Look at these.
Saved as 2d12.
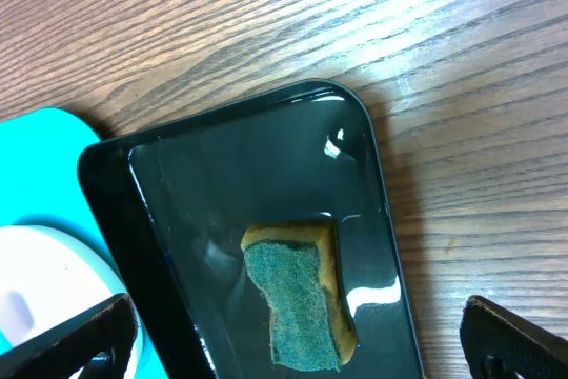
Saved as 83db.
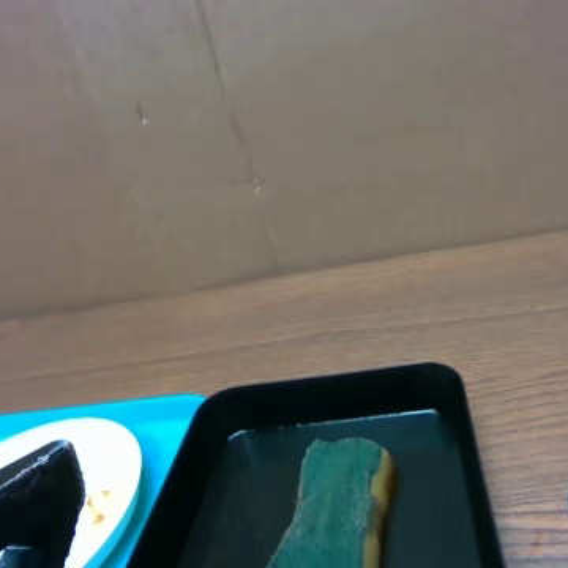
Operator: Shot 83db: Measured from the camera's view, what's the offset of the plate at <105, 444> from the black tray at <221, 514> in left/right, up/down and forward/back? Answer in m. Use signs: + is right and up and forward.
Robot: (-0.103, 0.023, 0.069)
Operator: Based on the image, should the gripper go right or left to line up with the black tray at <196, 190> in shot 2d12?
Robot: left
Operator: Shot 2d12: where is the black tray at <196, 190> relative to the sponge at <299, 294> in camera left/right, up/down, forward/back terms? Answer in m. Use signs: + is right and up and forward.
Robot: (-0.071, 0.061, 0.034)
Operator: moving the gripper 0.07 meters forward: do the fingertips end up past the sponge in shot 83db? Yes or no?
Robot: no
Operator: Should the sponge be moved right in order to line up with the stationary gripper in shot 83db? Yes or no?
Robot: no
